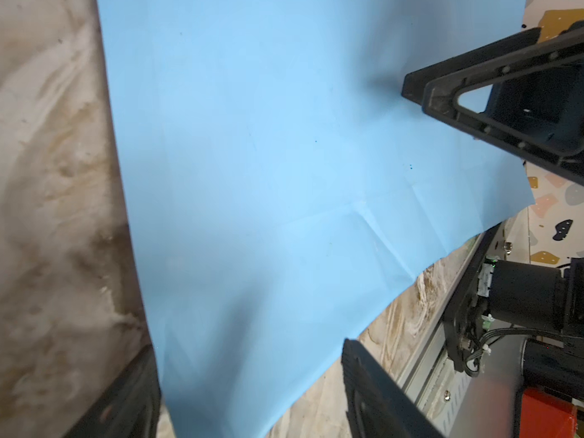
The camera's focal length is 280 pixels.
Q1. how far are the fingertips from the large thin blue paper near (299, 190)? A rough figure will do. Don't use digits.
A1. three inches

